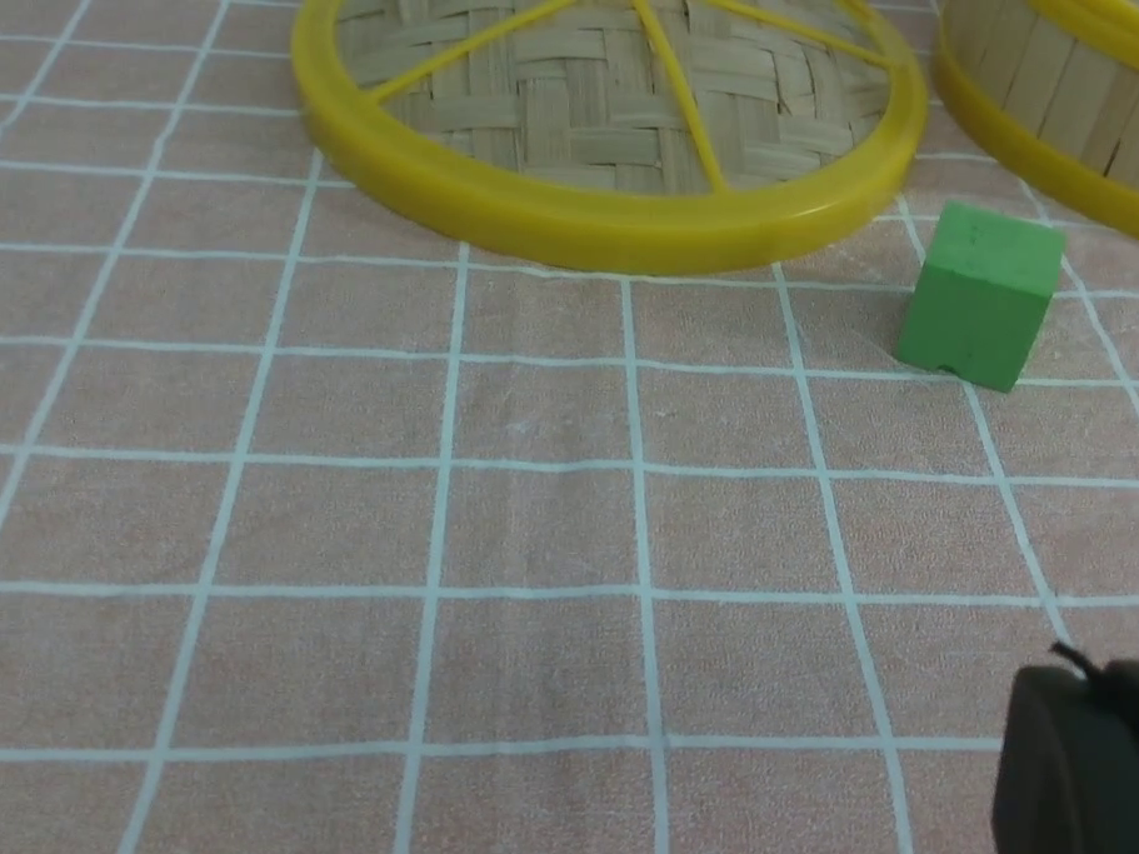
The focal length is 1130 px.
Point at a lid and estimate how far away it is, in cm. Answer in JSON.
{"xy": [599, 213], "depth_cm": 33.2}
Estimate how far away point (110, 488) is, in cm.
26.2
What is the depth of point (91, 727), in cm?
22.0
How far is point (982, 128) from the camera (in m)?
0.42
